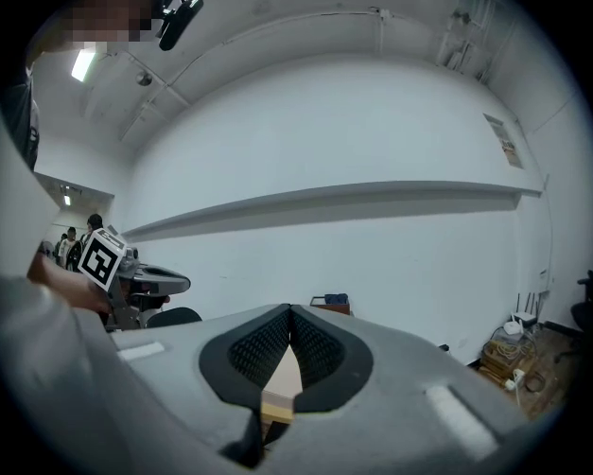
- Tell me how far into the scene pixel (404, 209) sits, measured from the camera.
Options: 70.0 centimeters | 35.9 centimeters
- 70.0 centimeters
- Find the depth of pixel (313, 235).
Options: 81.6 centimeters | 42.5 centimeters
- 81.6 centimeters
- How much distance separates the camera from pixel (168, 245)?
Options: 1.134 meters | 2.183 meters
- 1.134 meters
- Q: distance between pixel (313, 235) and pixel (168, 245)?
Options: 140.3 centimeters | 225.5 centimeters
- 140.3 centimeters
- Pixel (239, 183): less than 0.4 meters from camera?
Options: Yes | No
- No
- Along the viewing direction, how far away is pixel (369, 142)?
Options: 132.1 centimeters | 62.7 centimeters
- 62.7 centimeters
